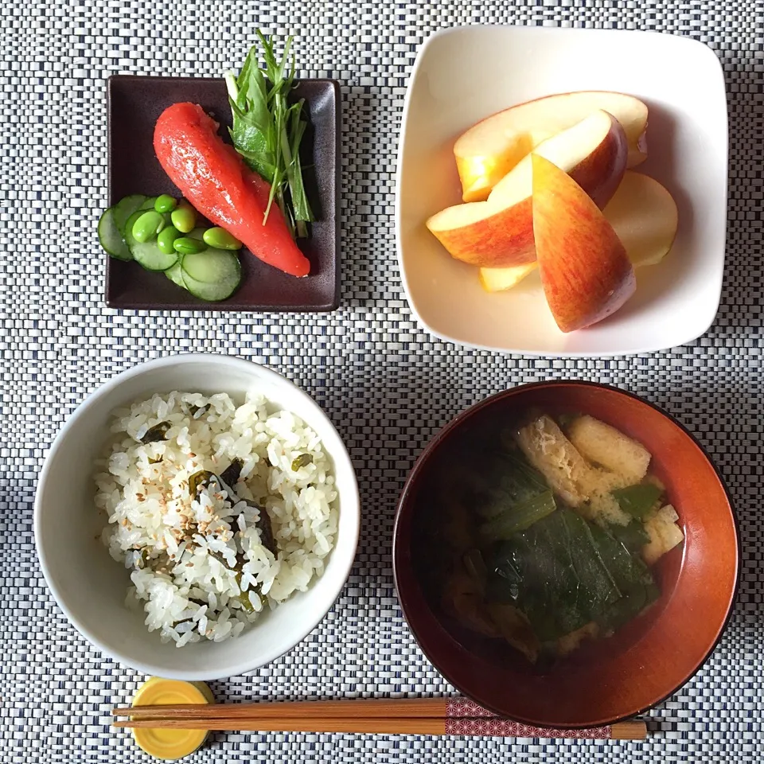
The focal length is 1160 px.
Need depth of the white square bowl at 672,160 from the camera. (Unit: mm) 449 mm
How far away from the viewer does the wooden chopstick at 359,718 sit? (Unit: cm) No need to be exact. 45 cm
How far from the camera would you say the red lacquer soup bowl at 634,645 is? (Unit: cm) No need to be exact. 44 cm
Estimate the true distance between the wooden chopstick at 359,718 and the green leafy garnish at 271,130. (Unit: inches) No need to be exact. 9 in
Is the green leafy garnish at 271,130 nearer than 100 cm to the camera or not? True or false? true
